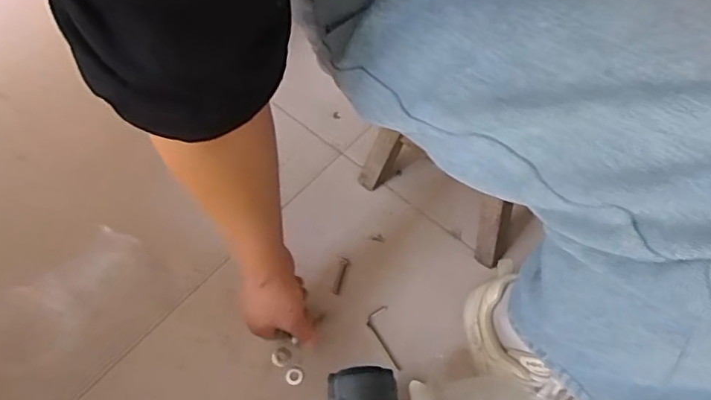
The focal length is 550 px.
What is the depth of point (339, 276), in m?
0.672
